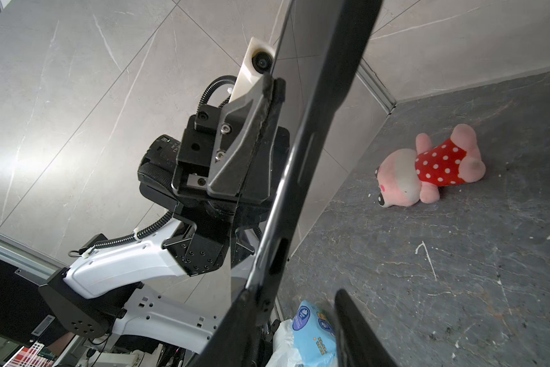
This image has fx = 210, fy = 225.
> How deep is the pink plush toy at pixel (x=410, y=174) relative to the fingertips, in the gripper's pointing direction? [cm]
Estimated 31.3 centimeters.
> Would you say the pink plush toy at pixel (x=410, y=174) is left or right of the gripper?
right
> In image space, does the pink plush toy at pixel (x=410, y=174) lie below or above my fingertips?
In the 2D image, the pink plush toy at pixel (x=410, y=174) is above the fingertips.
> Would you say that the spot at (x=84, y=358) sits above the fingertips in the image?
No.
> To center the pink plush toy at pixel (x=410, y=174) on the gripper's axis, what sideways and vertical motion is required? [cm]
Go 22.0 centimeters to the right and 9.6 centimeters down.
